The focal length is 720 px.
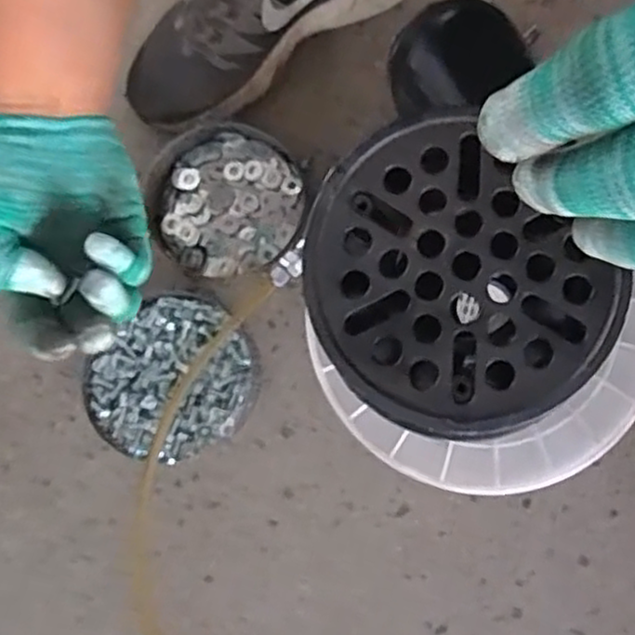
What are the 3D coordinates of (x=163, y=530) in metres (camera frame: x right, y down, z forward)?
(-0.116, 0.168, 0.612)

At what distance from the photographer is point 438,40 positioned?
35.4 centimetres

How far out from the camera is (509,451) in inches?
14.60

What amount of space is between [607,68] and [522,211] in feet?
0.47

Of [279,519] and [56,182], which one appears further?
[279,519]

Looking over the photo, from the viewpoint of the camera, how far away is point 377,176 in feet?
1.00

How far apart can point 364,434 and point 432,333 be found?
0.10 m

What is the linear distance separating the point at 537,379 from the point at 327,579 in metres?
0.36

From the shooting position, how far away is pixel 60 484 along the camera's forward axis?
629 mm

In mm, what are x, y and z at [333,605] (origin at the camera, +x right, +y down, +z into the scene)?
(19, 224, 583)

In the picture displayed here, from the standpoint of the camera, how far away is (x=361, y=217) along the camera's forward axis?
30.3 centimetres

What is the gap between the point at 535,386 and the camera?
0.934ft

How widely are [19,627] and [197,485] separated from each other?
0.17 m

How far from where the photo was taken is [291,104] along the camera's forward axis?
654 mm

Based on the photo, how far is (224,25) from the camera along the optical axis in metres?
0.58

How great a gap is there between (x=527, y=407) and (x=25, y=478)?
18.92 inches

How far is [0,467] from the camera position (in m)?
0.64

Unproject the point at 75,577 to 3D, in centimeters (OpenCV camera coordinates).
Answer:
(-18.3, 20.3, 61.6)

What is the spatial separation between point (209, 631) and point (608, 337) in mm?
438
